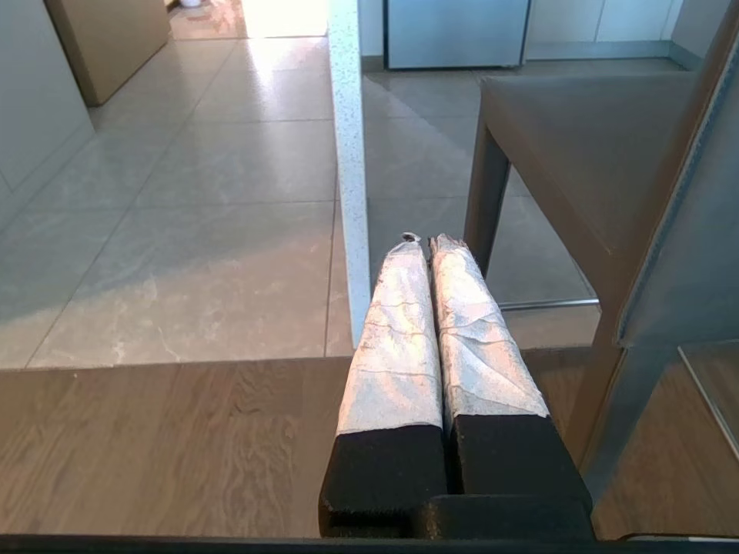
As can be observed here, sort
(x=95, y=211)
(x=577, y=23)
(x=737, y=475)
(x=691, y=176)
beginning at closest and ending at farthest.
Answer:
(x=691, y=176), (x=737, y=475), (x=95, y=211), (x=577, y=23)

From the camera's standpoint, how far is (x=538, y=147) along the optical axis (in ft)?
1.195

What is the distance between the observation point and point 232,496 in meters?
0.812

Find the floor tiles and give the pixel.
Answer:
[273, 15]

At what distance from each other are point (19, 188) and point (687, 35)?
259.3 cm

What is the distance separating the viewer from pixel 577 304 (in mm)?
1109

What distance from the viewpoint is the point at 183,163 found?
1693 millimetres

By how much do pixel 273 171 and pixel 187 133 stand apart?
1.533ft

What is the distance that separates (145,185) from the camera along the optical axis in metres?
1.571

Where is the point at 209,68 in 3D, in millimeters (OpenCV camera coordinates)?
(-759, -995, 2404)

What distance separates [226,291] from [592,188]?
38.96 inches

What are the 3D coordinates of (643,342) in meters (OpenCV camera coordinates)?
(0.191, 0.046, 0.340)

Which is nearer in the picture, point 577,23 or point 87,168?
point 87,168

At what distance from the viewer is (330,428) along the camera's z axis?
2.951 ft

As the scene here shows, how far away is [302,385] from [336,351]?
0.349ft

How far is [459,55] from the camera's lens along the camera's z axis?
2.216 m

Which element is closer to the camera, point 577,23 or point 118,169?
point 118,169

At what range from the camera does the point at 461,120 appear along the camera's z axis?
1.861 meters
